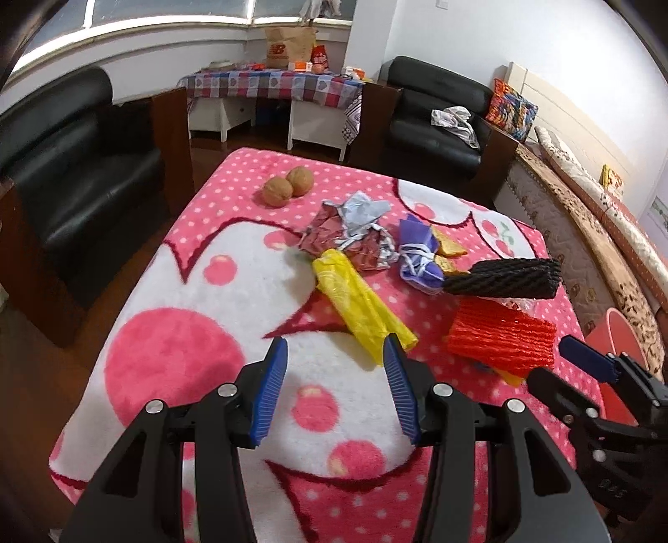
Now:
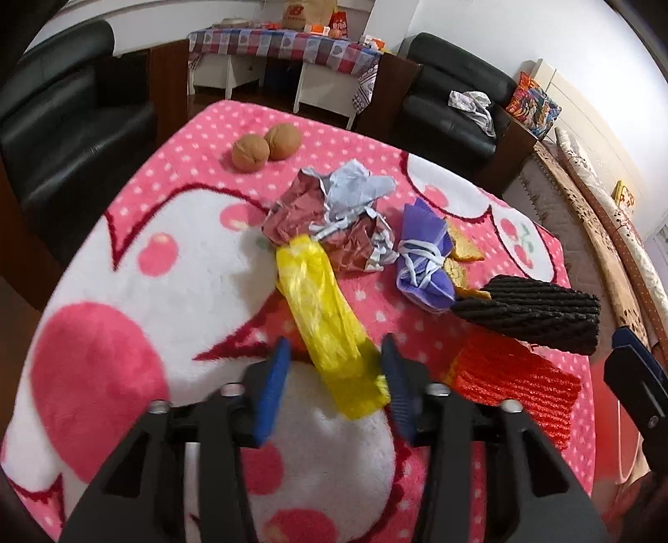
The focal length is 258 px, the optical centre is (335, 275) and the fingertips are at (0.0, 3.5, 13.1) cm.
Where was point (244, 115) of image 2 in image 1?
[263, 161]
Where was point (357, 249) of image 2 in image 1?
[370, 253]
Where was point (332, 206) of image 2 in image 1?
[349, 226]
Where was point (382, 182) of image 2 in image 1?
[381, 205]
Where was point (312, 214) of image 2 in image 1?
[335, 232]
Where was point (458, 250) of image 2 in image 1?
[445, 248]
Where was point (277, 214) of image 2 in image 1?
[311, 234]
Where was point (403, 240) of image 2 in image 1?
[402, 245]
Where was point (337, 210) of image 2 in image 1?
[352, 228]
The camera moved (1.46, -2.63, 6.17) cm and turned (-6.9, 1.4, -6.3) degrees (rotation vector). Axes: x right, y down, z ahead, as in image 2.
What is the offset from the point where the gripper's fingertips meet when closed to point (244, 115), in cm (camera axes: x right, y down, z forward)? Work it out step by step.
In image 1: (263, 161)
Lens distortion: too large to triangulate
Depth by eye ≈ 23.3 cm
Right of the camera ≈ -10.1 cm
Down from the camera ≈ -17.8 cm
From the fingertips = (right, down, depth) - fingertips = (-10.1, -17.8, 23.3) - (0.0, 3.5, 13.1) = (-10.1, -21.3, 10.2) cm
Is that point where the fingertips would close? no
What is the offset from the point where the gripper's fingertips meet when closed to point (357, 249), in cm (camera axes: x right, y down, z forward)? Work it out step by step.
In image 1: (370, 253)
Lens distortion: small
Corrected for the turn = (370, 253) rotated by (6.9, -1.4, 6.3) degrees = (368, 225)
Parallax in y = 225 - 249 = -24 px
Pixels from centre = 225 - 275 = -50 px
Depth = (focal length × move down - pixels from centre × move ahead) / parallax = (258 × (-2.63) - (-50) × 6.17) / (-24) = (-678.54 - (-308.5)) / (-24) = -370.04 / (-24) = 15.4 cm
Right of the camera = (x - centre x) × depth / focal length = (357 - 335) × 15.4 / 258 = 1.3 cm
Down from the camera = (y - centre y) × depth / focal length = (249 - 275) × 15.4 / 258 = -1.6 cm
From the fingertips = (right, down, depth) - fingertips = (1.3, -1.6, 15.4) - (0.0, 3.5, 13.1) = (1.3, -5.1, 2.3) cm
Is that point where the fingertips would close? no
